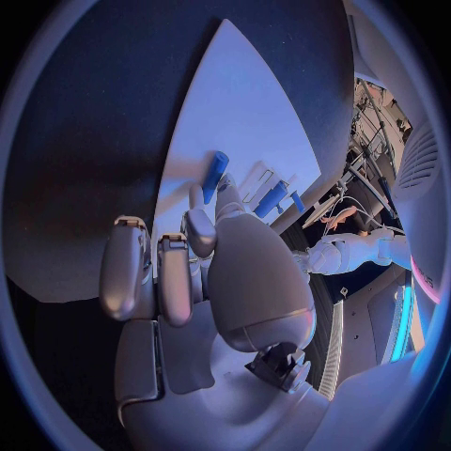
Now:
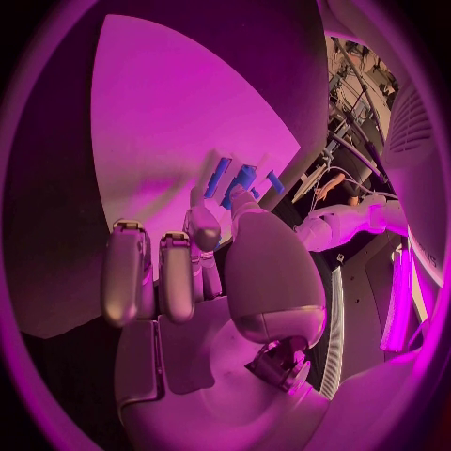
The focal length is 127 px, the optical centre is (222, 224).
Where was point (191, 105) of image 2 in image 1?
[257, 119]
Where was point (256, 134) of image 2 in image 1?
[292, 156]
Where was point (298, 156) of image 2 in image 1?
[317, 182]
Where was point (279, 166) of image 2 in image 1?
[300, 189]
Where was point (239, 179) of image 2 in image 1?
[273, 192]
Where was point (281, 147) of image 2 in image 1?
[306, 171]
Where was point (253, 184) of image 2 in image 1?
[281, 199]
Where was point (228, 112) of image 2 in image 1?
[278, 133]
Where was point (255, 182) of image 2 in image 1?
[283, 198]
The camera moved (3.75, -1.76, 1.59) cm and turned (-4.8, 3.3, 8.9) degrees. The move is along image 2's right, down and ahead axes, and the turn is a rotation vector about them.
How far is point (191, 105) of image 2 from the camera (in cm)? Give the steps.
In image 1: (257, 119)
Lens distortion: too large to triangulate
Estimated depth ≈ 7.9 cm
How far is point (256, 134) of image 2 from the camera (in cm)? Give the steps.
In image 1: (292, 156)
Lens distortion: too large to triangulate
Estimated depth ≈ 15.0 cm
